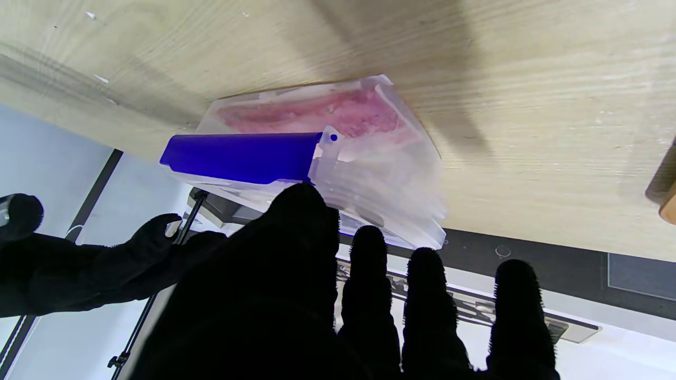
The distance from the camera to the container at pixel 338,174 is 13.8 cm.
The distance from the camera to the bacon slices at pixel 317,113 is 19.1 cm.
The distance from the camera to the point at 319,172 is 13.3 cm.
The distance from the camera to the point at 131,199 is 103.2 cm.
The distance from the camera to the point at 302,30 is 14.2 cm.
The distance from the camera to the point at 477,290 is 45.5 cm.
